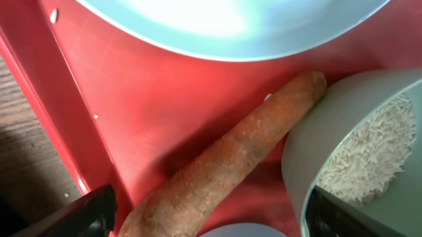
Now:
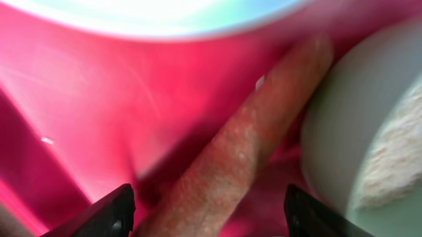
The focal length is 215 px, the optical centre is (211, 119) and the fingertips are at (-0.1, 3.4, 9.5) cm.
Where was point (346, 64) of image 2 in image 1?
[334, 90]
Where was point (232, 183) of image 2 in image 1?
[233, 171]
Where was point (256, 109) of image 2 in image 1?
[261, 119]
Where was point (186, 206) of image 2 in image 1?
[196, 182]
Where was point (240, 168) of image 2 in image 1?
[241, 161]
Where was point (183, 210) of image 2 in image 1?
[193, 185]
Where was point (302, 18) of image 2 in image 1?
[306, 56]
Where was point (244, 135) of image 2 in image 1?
[249, 137]
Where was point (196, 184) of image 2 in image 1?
[206, 167]
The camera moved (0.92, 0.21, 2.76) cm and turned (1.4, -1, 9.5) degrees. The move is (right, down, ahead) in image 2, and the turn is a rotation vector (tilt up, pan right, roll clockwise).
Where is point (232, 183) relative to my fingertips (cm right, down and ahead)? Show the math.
Same point in image 1: (233, 171)
Lens distortion: small
With the camera's turn undone = (233, 171) rotated by (-1.4, 1, -9.5) degrees = (246, 172)
Disparity in x = 246 - 232 = 14 px
Pixels from centre = 246 - 211 = 35 px
Depth = (focal length · move right - pixels from centre · move ahead) / disparity = (215 · 0.92 - 35 · 2.76) / 14 = (197.8 - 96.6) / 14 = 101.2 / 14 = 7.2 cm
Right of the camera = (x - centre x) · depth / focal length = (232 - 211) · 7.2 / 215 = 0.7 cm
Down from the camera = (y - centre y) · depth / focal length = (183 - 119) · 7.2 / 215 = 2.1 cm
From the fingertips = (right, down, depth) - fingertips = (0.7, 2.1, 7.2) - (-0.1, 3.4, 9.5) = (0.8, -1.3, -2.3) cm
Would closing now pinch that exact spot? no
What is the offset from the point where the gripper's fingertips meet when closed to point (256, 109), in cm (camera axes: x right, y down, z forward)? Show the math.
Same point in image 1: (261, 119)
Lens distortion: small
With the camera's turn undone = (261, 119) rotated by (-1.4, 1, -9.5) degrees = (265, 116)
Disparity in x = 265 - 256 = 9 px, too small to triangulate
Depth by eye ≈ 8.3 cm
Right of the camera = (x - centre x) · depth / focal length = (256 - 211) · 8.3 / 215 = 1.7 cm
Down from the camera = (y - centre y) · depth / focal length = (109 - 119) · 8.3 / 215 = -0.4 cm
From the fingertips = (right, down, depth) - fingertips = (1.7, -0.4, 8.3) - (-0.1, 3.4, 9.5) = (1.8, -3.8, -1.2) cm
Would closing now pinch that exact spot? no
